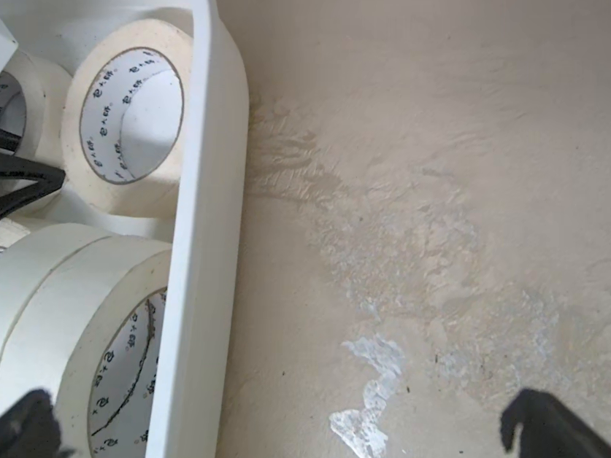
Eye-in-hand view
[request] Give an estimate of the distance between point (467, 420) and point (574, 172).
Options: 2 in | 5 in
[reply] 5 in
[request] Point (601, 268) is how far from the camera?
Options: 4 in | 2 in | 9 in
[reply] 9 in
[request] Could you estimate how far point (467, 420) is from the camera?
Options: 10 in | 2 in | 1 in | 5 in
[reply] 10 in
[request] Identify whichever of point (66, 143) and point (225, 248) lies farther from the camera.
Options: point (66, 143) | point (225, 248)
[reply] point (66, 143)
